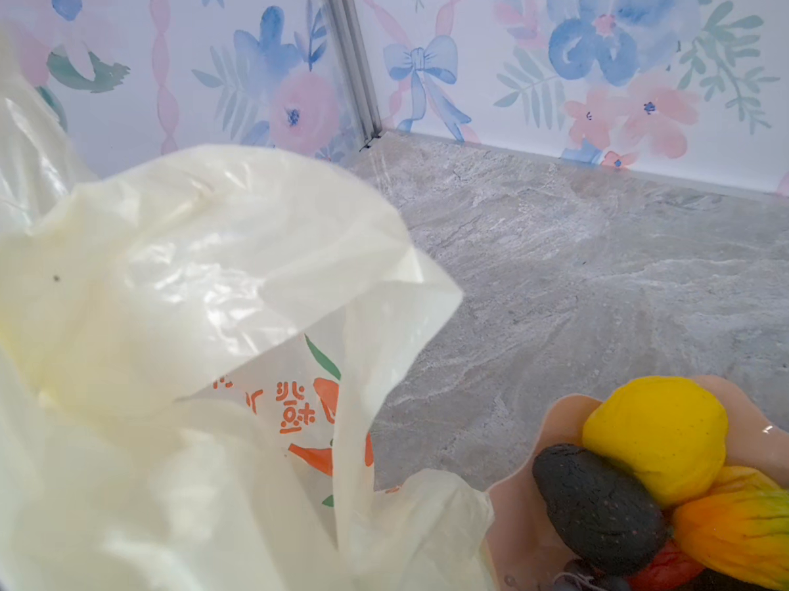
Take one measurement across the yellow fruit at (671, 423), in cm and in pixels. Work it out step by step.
True span ≈ 6.6 cm
Edges: (633, 473), (700, 386)
Span in the image = sqrt((700 - 633)^2 + (473 - 386)^2) = 110 px
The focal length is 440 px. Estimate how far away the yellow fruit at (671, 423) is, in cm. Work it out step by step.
Depth = focal length * true span / span in the image = 440 * 6.6 / 110 = 26.4 cm
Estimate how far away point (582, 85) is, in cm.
53.9
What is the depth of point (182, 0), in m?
0.551
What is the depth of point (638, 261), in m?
0.462
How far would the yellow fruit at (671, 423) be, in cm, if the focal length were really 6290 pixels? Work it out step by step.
Depth = focal length * true span / span in the image = 6290 * 6.6 / 110 = 377.4 cm
